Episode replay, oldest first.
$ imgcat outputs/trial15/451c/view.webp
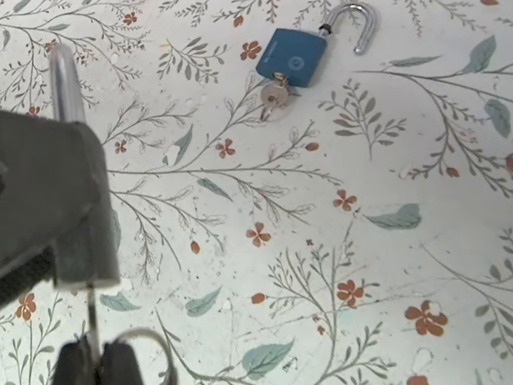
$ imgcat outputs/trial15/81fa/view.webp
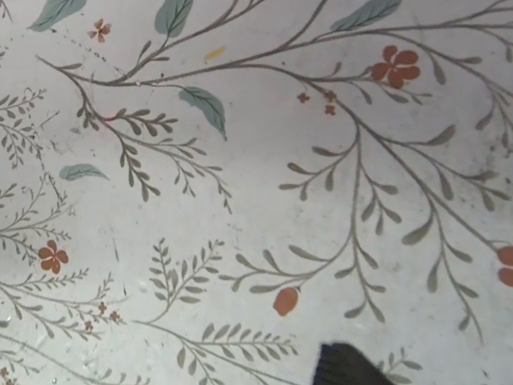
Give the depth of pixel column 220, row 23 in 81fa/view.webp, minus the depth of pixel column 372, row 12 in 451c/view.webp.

-159 mm

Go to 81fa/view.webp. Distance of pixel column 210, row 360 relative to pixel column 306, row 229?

63 mm

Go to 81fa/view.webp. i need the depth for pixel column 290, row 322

218 mm

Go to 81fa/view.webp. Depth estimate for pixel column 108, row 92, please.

221 mm

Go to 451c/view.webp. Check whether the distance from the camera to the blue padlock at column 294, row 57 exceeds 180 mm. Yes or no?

Yes

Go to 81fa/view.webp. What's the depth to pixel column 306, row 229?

216 mm

